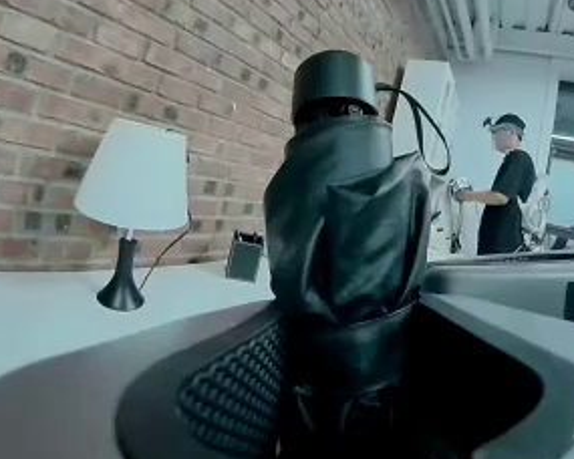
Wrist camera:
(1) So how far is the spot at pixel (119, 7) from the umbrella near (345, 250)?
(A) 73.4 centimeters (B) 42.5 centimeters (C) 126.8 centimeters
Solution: A
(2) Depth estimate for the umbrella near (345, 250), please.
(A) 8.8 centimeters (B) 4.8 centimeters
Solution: A
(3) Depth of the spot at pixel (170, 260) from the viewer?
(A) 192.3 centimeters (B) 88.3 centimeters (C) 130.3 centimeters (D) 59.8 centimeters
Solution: B
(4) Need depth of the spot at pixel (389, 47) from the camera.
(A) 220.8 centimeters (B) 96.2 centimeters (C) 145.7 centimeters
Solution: C
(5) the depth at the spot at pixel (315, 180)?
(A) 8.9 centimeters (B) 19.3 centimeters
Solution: A
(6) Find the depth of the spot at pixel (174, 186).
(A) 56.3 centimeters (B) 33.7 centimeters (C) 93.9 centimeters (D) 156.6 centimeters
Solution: A
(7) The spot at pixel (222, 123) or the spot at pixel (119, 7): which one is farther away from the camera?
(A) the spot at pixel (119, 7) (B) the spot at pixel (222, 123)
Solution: B
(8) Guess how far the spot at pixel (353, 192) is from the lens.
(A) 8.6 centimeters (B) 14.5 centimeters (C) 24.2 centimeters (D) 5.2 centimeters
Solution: A
